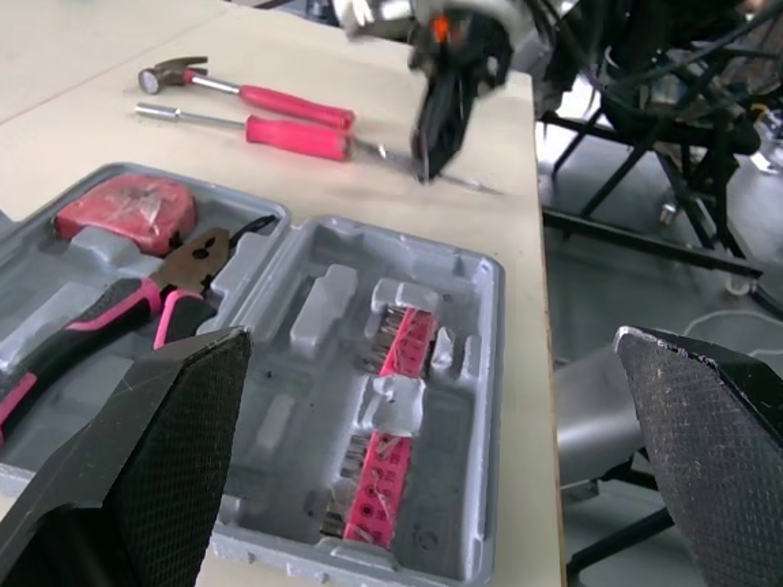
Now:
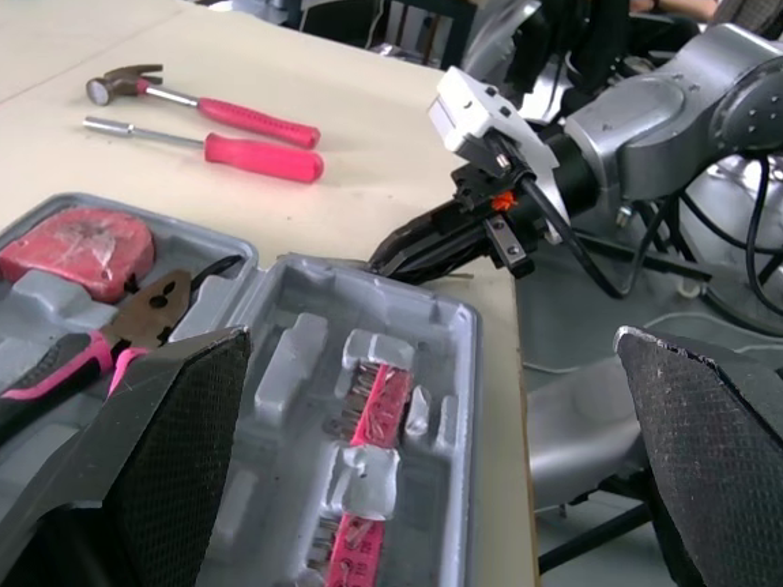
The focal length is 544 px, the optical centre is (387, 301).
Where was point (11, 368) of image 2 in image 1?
[73, 306]
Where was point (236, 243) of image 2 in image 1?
[270, 205]
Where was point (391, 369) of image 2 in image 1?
[417, 312]
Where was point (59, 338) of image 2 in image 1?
[113, 283]
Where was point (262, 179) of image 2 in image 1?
[293, 155]
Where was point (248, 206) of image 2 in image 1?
[281, 179]
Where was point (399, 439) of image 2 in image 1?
[425, 372]
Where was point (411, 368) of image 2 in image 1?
[436, 311]
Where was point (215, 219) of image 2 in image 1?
[250, 190]
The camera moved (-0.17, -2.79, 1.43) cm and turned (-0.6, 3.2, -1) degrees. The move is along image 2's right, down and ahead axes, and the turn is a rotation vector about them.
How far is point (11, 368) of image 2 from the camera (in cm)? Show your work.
In image 1: (73, 306)
Lens distortion: small
With the camera's turn undone = (73, 306) rotated by (0.6, -3.2, 1) degrees = (31, 294)
Disparity in y = 294 − 368 = -74 px
Pixels from centre = 294 − 301 = -7 px
Depth = (focal length × move down − pixels from centre × move ahead) / disparity = (544 × (-2.79) − (-7) × 1.43) / (-74) = (-1517.76 − (-10.01)) / (-74) = -1507.75 / (-74) = 20.4 cm
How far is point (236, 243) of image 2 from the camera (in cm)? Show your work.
In image 1: (270, 205)
Lens distortion: small
With the camera's turn undone = (270, 205) rotated by (0.6, -3.2, 1) degrees = (239, 195)
Disparity in y = 195 − 243 = -48 px
Pixels from centre = 195 − 301 = -106 px
Depth = (focal length × move down − pixels from centre × move ahead) / disparity = (544 × (-2.79) − (-106) × 1.43) / (-48) = (-1517.76 − (-151.58)) / (-48) = -1366.18 / (-48) = 28.5 cm
